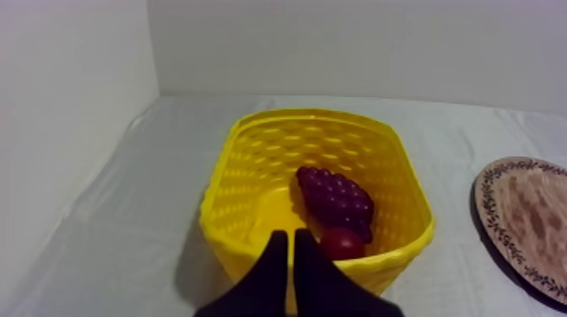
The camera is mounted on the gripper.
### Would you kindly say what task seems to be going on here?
The gripper seems to be reaching toward a container, perhaps to pick up or put down one of the fruits.

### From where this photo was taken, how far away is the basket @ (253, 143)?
Approx. 385 millimeters

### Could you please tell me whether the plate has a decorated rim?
Yes, the plate has a dark pattern around its rim.

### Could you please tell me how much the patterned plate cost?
Sorry, I can't tell.

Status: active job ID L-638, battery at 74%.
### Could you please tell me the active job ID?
The active job ID is L-638.

